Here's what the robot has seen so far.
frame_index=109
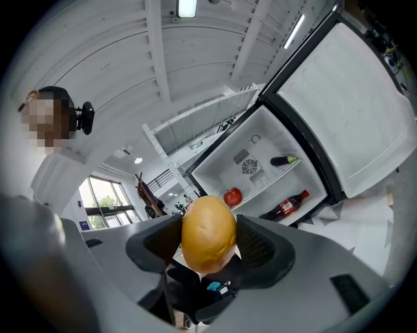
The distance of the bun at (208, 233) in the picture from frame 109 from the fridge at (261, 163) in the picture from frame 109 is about 19.6 inches.
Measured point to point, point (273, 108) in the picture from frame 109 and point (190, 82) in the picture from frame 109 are 81.8 inches apart.
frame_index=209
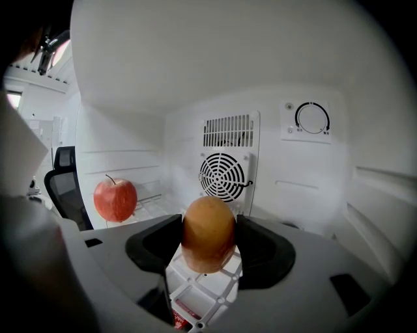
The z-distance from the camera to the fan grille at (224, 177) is 5.4 inches.
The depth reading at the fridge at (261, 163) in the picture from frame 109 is 19.1 inches.
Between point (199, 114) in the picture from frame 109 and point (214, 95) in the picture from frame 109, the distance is 53.6 inches.
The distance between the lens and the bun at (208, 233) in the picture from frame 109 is 2.9 inches.
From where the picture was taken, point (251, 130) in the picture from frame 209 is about 4.6 inches away.
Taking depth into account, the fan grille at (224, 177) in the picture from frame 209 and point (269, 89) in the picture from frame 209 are 5.2 inches apart.
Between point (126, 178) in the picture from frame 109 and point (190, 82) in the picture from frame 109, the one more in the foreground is point (190, 82) in the picture from frame 109.
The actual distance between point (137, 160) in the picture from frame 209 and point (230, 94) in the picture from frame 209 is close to 9.0 inches.
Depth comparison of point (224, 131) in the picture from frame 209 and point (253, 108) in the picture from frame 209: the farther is point (224, 131) in the picture from frame 209.
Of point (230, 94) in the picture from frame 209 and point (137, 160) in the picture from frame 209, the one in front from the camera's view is point (230, 94) in the picture from frame 209.
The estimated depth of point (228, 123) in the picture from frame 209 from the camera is 5.3 inches.
